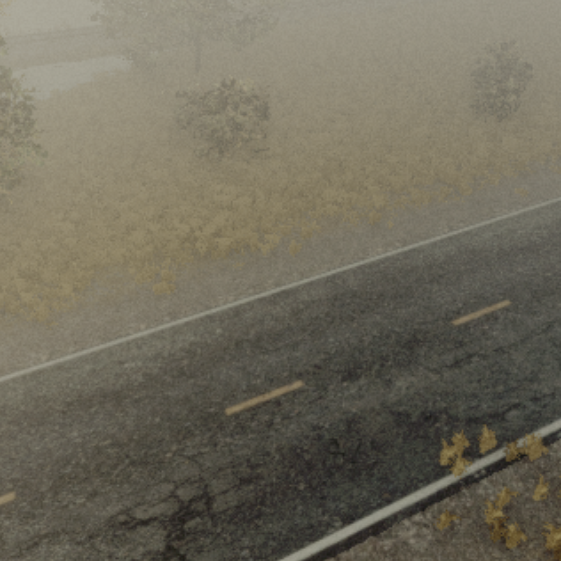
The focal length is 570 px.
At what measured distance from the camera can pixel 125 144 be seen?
25991 millimetres

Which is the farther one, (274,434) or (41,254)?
(41,254)

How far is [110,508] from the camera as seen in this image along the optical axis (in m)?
13.1

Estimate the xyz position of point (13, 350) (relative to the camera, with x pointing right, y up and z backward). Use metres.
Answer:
(-7.89, -1.99, -16.49)

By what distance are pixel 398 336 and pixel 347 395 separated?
8.98 feet

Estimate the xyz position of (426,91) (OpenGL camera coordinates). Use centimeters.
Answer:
(826, 1090, -3206)

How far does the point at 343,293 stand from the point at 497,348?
4587mm

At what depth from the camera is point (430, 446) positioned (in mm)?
14885

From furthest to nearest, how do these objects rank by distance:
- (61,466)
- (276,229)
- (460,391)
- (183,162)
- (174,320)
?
(183,162)
(276,229)
(174,320)
(460,391)
(61,466)

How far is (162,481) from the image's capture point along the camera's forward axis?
13608 millimetres

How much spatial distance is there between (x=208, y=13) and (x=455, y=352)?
21779 mm

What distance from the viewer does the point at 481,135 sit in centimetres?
2756

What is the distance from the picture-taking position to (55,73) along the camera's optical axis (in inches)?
1356

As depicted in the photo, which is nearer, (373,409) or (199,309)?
(373,409)

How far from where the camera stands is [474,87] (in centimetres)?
3220

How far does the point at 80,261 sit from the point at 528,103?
25011 mm

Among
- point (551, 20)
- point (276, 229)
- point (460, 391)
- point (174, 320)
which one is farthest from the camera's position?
point (551, 20)

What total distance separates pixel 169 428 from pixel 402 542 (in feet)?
18.7

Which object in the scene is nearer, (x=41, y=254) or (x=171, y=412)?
(x=171, y=412)

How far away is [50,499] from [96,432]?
1.82 metres

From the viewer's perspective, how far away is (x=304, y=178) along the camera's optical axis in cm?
2384
